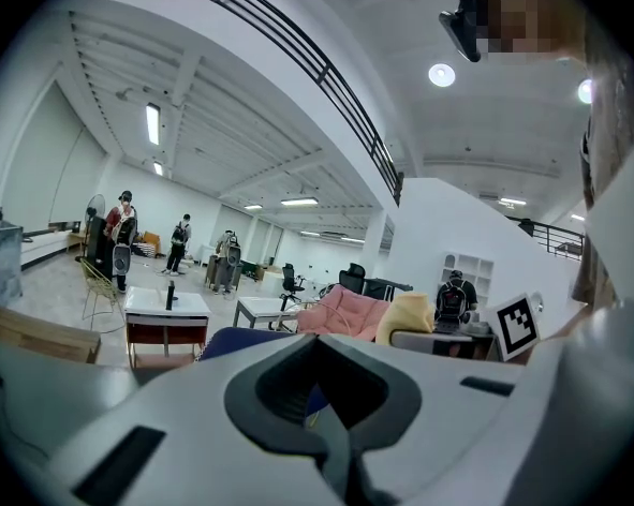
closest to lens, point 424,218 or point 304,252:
point 424,218
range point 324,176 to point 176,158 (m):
3.75
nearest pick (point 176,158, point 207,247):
point 176,158
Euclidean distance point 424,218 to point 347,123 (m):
2.79
